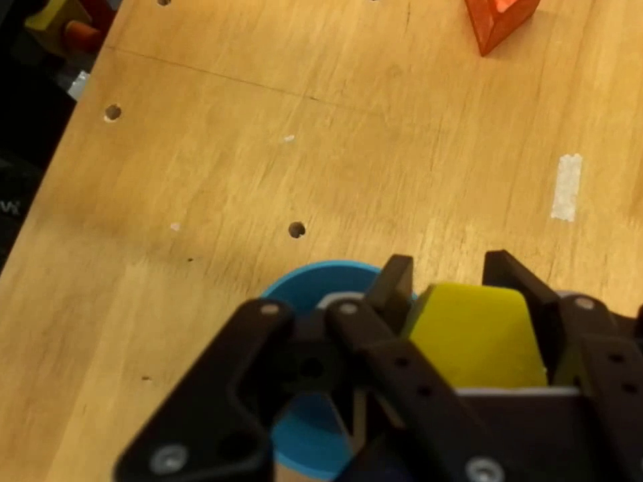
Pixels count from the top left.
Give an estimate of the distance between the yellow block at (477,339) and point (313,327). Measure in meters. Return JSON. -> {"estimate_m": 0.04}
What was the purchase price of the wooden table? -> The price of the table cannot be determined from a photograph.
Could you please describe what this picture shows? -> The picture shows a dark gripper with a yellow object at its fingers above a blue round container on a wooden surface, with an orange-red object near the top edge.
Let me know the depth of the yellow block at (477,339). Measure in meters. Return JSON. -> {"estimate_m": 0.13}
Is point (313,327) nearer than 0.05 m to the camera or not? Return JSON. -> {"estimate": false}
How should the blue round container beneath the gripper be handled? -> It should be grasped gently by its rim or side and kept upright so that it does not tip over.
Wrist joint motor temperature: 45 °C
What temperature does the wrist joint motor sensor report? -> 45 °C
